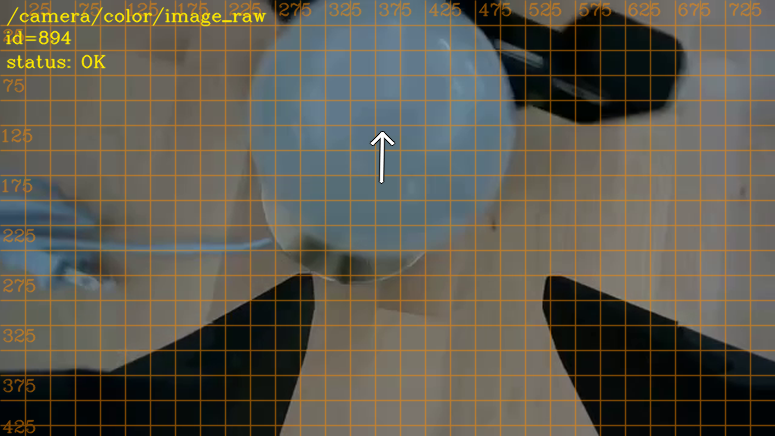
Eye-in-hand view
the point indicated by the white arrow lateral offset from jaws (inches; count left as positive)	0.5
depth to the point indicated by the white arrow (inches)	3.3
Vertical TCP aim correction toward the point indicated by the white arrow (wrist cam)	up
